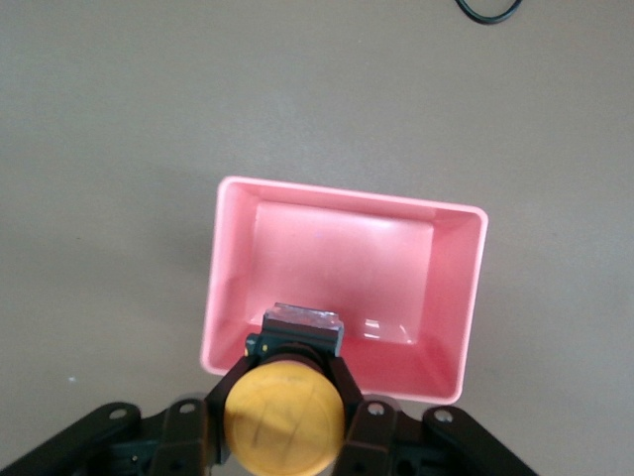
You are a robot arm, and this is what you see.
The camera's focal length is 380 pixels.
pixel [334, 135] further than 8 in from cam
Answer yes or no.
Yes

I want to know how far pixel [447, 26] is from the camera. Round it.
About 10 in

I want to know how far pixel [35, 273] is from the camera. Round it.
About 11 in

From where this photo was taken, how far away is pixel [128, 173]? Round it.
About 11 in

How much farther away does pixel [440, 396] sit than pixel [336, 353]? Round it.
About 2 in

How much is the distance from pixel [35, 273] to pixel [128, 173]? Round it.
About 4 in

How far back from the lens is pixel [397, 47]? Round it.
About 11 in

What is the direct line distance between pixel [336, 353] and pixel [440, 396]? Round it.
About 3 in

